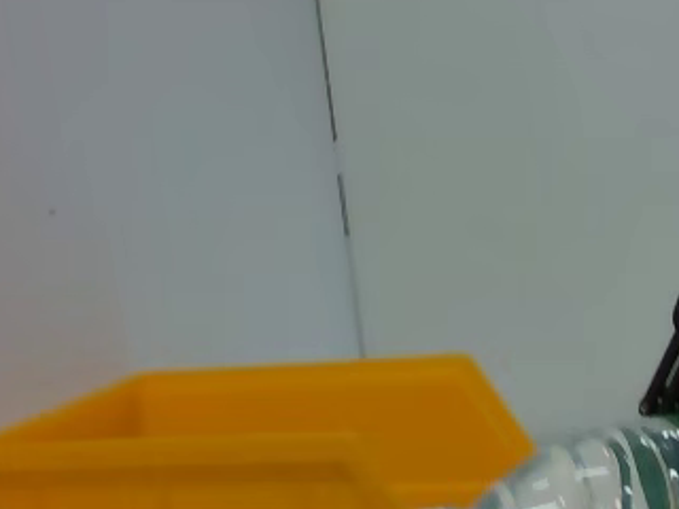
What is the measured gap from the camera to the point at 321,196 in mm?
896

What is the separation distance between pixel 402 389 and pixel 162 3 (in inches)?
10.64

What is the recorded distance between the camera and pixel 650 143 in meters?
0.841

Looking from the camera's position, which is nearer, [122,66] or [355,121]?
[122,66]

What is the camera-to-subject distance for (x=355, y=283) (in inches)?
36.51

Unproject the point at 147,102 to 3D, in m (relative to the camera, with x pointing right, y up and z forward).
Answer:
(-0.104, 0.083, 0.704)

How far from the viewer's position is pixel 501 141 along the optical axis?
2.873 feet

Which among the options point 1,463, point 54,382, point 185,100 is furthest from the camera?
point 185,100

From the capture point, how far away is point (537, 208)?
0.873m

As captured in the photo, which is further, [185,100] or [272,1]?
[272,1]

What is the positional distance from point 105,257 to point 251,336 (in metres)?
0.155

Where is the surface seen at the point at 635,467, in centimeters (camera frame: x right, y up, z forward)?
(8.9, -6.5, 39.0)

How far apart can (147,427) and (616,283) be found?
355 mm

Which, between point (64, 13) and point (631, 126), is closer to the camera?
point (64, 13)

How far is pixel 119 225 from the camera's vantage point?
0.673 metres

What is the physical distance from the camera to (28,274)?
0.603 meters

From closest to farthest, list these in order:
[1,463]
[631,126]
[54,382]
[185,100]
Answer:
[1,463], [54,382], [185,100], [631,126]

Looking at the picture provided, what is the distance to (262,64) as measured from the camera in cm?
83.1

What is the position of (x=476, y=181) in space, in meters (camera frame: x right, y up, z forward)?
(0.094, 0.050, 0.886)

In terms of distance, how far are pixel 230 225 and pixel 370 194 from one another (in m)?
0.167

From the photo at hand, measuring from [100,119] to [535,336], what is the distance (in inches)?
14.22

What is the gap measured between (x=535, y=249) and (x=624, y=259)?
60mm

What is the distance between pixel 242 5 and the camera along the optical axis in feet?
2.665
